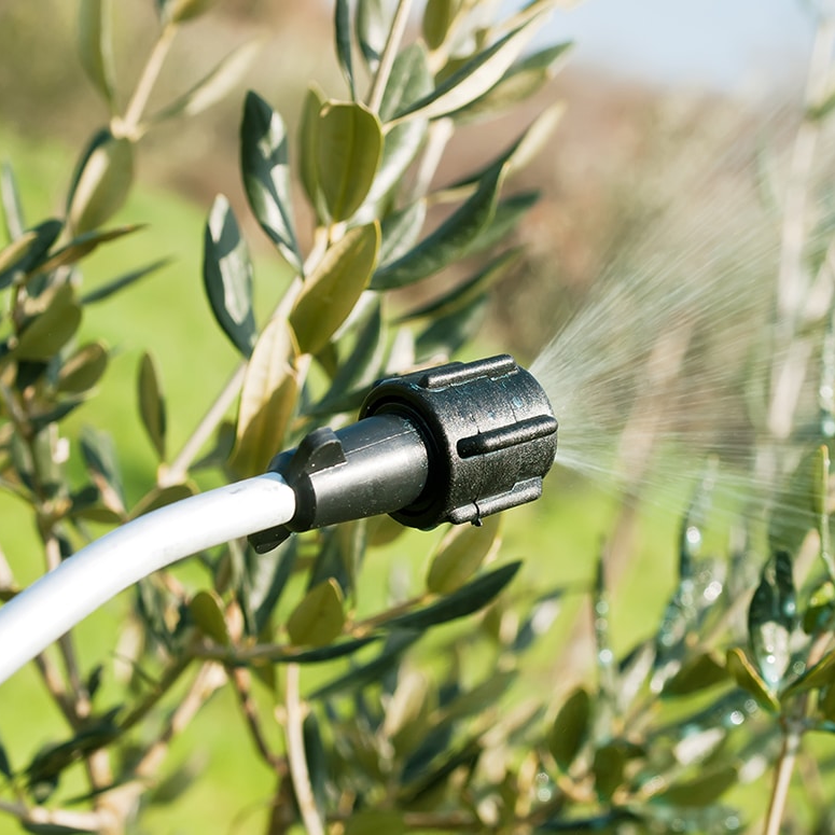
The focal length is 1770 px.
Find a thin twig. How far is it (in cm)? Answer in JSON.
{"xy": [145, 84], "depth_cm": 46.0}
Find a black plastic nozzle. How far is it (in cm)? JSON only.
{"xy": [425, 451], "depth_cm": 34.0}
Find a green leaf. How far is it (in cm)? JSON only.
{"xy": [268, 176], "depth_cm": 40.6}
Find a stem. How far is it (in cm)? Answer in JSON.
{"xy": [219, 405], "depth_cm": 43.7}
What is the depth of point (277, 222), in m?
0.409
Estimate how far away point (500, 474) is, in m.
0.343
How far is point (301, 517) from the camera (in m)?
0.326
